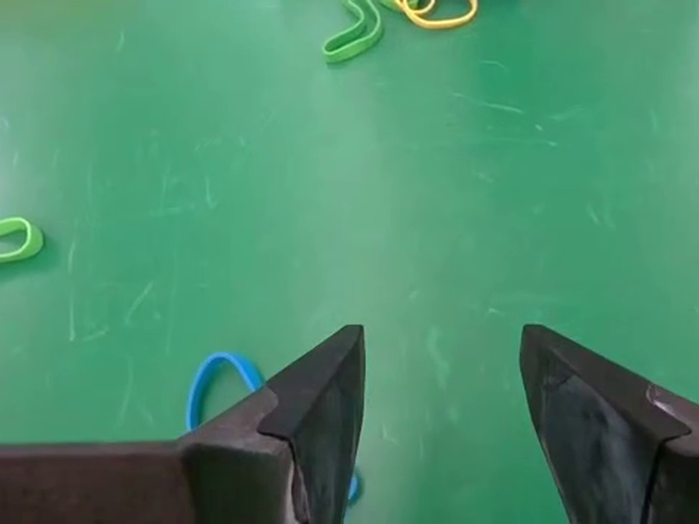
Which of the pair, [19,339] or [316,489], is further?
[19,339]

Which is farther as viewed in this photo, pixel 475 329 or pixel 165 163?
pixel 165 163

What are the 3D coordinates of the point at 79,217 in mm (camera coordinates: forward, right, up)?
(235, -126, 21)

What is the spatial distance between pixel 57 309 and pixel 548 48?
260mm

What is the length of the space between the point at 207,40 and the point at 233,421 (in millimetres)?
281

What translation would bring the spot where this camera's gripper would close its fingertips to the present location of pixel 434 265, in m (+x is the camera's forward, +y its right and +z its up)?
(0.076, 0.012, 0.019)

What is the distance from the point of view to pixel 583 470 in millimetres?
74

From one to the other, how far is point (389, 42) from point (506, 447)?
0.213 m

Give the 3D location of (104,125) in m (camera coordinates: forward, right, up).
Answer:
(0.267, -0.131, 0.073)

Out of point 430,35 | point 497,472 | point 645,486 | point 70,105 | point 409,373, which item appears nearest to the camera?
point 645,486

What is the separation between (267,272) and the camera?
198 millimetres

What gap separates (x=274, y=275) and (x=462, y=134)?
0.348ft

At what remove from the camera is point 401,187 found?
20.6 centimetres

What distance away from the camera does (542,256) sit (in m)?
0.176

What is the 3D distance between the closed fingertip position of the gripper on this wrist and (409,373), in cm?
5.9

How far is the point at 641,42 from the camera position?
22.3cm

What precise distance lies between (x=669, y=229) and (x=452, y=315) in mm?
92

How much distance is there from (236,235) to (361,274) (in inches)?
2.38

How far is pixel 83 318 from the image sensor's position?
0.205 m

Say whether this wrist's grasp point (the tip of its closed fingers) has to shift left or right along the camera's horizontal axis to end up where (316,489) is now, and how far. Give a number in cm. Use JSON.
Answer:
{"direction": "left", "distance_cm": 2.6}

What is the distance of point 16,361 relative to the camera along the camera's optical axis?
0.657 feet

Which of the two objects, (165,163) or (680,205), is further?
(165,163)

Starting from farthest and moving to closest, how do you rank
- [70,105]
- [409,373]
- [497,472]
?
1. [70,105]
2. [409,373]
3. [497,472]

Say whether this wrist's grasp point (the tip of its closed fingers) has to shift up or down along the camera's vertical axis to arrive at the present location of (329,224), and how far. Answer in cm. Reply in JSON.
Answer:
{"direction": "up", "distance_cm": 3.6}

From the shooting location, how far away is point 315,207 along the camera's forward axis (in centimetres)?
21.0

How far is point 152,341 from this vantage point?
0.192 metres

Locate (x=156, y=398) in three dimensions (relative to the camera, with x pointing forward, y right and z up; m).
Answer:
(0.180, -0.070, -0.050)
